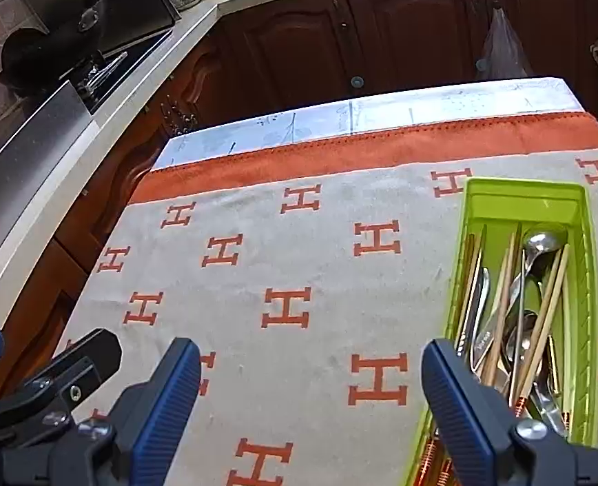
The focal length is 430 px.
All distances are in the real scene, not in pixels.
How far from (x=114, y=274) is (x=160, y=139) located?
14.96 inches

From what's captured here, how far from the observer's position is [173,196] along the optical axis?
58.4 centimetres

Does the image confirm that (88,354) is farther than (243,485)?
No

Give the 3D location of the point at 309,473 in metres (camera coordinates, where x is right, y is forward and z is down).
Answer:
(0.007, 0.281, 0.172)

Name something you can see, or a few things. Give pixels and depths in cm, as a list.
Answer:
- lime-green slotted plastic utensil tray (585,312): 26.4 cm
- steel spoon (541,247): 31.9 cm

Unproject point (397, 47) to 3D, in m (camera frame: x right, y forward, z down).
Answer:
(0.267, 1.040, -0.533)

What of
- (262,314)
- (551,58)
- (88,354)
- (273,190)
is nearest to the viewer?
(88,354)

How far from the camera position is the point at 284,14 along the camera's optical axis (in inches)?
40.10

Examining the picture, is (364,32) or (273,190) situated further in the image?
(364,32)

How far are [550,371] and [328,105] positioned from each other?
50.0 cm

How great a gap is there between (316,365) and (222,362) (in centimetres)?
9.1

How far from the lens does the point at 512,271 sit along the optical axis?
1.067 ft

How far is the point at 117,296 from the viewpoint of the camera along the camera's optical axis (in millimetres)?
478

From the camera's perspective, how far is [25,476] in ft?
0.22

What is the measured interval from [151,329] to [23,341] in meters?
0.22

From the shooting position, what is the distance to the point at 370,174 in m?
0.48

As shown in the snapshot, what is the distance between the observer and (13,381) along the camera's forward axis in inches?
17.44

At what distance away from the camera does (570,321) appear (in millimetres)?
284
